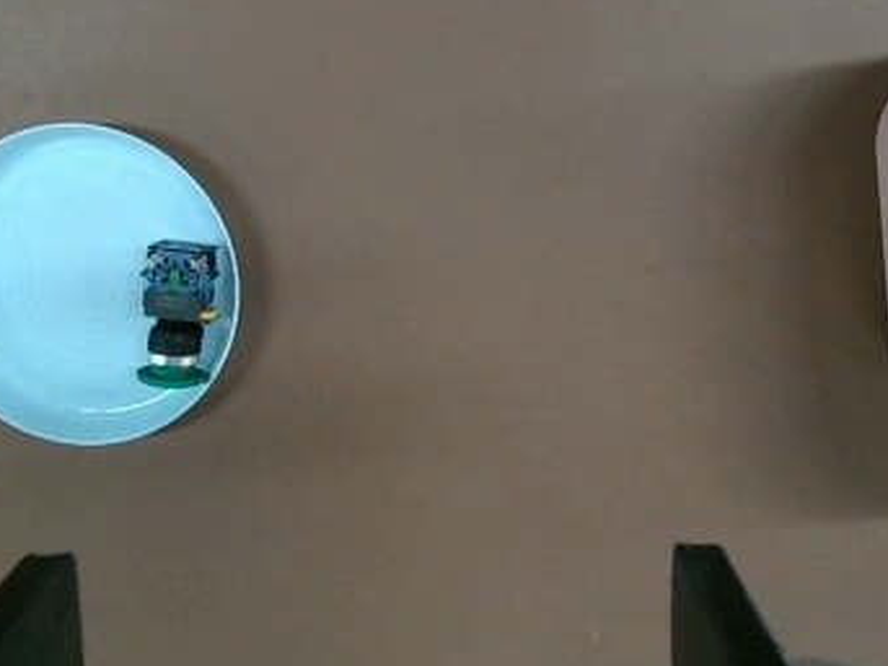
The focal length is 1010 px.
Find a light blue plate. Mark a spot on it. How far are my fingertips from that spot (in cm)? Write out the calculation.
Where the fingertips would meet: at (382, 567), depth ≈ 16.4 cm
Light blue plate: at (42, 226), depth ≈ 57.5 cm
Ahead = object depth − fingertip depth = 57.5 − 16.4 = 41.1 cm
Right of the fingertips ≈ -22.1 cm
Down from the fingertips ≈ -4.0 cm
Straight-line distance = √(ahead² + right² + down²) = √(41.1² + (-22.1)² + (-4.0)²) = 46.8 cm
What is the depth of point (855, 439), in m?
0.559
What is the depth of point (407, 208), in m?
0.561
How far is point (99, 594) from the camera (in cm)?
60.4
